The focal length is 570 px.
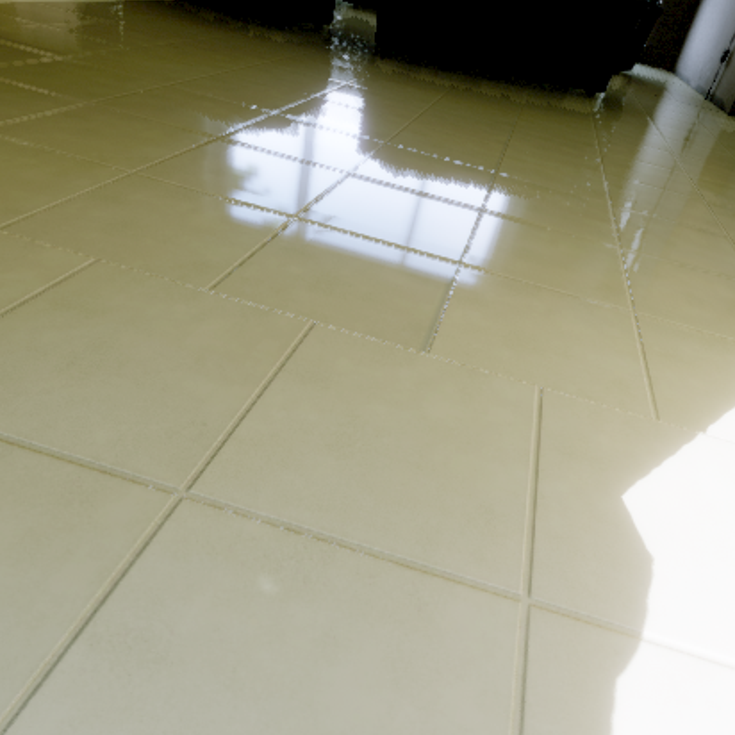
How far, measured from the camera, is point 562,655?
696 millimetres

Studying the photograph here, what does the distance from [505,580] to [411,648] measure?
0.17m

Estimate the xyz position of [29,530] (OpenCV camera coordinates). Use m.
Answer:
(-0.42, 0.21, 0.76)

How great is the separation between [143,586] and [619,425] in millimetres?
879

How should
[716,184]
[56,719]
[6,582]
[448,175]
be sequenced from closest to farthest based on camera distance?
[56,719] < [6,582] < [448,175] < [716,184]

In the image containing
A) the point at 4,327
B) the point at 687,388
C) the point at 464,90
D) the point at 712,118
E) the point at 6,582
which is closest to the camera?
the point at 6,582

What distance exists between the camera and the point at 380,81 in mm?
3626

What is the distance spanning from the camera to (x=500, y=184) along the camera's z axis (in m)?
2.28

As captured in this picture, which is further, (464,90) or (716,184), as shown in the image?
(464,90)

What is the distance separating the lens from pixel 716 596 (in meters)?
0.79

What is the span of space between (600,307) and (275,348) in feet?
2.98

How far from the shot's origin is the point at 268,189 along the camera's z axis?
1.82m

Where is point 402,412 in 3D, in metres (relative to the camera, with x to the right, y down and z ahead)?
(0.07, 0.08, 1.04)

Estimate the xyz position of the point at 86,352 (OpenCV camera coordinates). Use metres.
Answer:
(-0.49, -0.03, 1.06)

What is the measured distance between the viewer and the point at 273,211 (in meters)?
1.69

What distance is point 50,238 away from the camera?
1368 millimetres

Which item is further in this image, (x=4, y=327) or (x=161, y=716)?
(x=4, y=327)

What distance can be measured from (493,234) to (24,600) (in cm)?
156

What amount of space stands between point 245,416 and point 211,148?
1.39 meters

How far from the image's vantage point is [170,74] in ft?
9.22

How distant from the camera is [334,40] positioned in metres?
4.69

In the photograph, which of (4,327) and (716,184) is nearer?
(4,327)

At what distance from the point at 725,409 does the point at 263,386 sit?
100 cm
